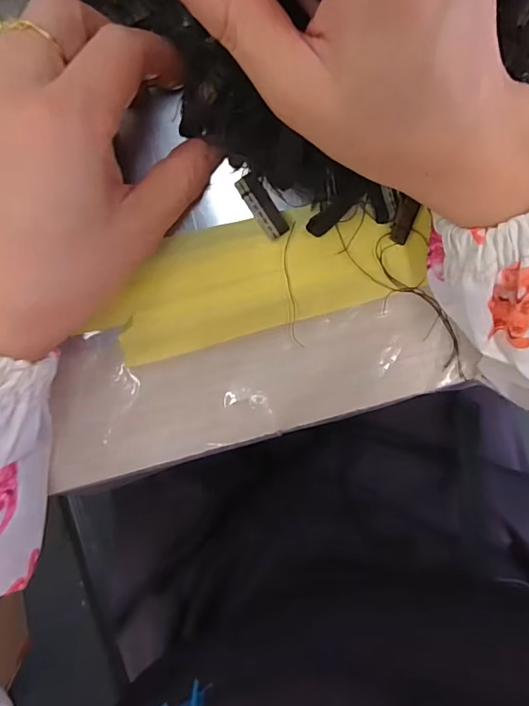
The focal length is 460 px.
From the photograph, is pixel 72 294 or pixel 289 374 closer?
pixel 72 294

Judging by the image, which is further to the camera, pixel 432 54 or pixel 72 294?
pixel 72 294

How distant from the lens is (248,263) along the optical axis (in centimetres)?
19.7

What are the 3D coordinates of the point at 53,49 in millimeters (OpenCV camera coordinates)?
(-67, -96, 135)

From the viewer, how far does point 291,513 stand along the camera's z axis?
344 millimetres

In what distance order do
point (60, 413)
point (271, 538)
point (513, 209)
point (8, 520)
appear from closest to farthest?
point (513, 209) < point (8, 520) < point (60, 413) < point (271, 538)

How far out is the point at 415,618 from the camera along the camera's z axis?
0.798 feet

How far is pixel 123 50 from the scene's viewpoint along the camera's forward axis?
133 mm

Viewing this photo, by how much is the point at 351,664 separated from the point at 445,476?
0.557 ft

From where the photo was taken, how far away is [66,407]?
21.3 centimetres

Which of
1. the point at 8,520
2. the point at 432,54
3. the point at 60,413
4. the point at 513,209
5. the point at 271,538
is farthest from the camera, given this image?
the point at 271,538

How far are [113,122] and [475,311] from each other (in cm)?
13.5

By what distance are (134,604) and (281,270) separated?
0.998 ft

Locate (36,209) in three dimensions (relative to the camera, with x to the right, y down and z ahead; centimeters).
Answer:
(-6.5, -4.2, 12.8)

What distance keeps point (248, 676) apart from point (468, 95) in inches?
9.02

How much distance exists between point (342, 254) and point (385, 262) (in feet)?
0.063

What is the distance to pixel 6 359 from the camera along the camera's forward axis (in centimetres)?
14.2

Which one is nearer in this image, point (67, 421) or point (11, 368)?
point (11, 368)

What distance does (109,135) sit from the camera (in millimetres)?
136

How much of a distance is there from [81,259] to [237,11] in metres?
0.086

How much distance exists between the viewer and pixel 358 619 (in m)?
0.246

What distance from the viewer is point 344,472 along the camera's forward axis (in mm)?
355

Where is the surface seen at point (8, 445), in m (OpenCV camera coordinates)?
(-0.083, 0.028, 0.155)
